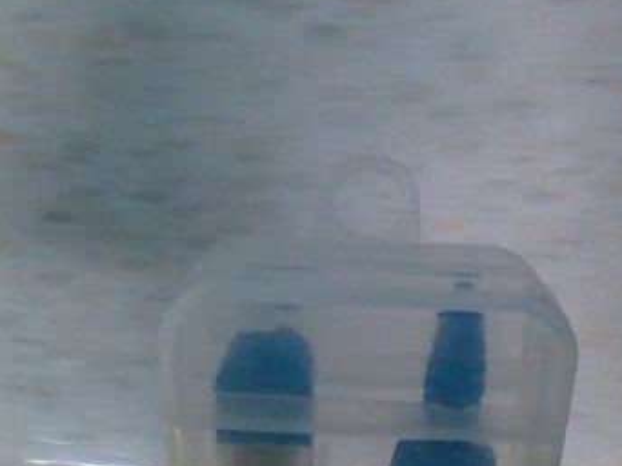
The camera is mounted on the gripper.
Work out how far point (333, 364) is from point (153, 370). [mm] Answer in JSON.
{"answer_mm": 75}
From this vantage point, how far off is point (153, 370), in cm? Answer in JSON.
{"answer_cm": 13.4}
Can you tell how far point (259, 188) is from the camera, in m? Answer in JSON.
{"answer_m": 0.131}
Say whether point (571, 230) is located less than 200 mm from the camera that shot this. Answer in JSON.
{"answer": true}
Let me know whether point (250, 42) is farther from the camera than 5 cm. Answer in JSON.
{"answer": true}
